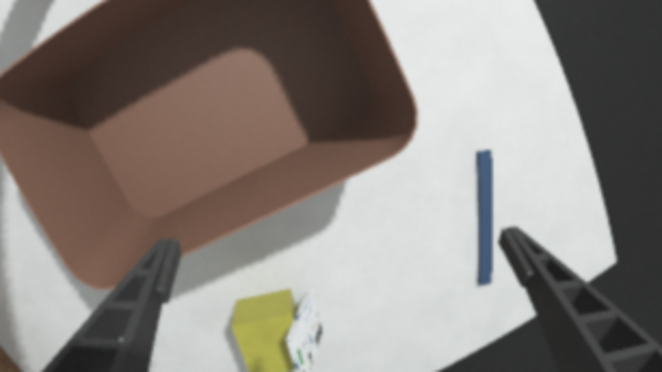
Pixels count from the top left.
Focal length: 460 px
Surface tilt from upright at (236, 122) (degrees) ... 90°
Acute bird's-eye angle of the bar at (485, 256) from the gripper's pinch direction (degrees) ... 83°
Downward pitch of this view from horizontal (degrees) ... 72°
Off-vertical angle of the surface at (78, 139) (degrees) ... 1°
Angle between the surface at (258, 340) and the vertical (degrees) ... 90°
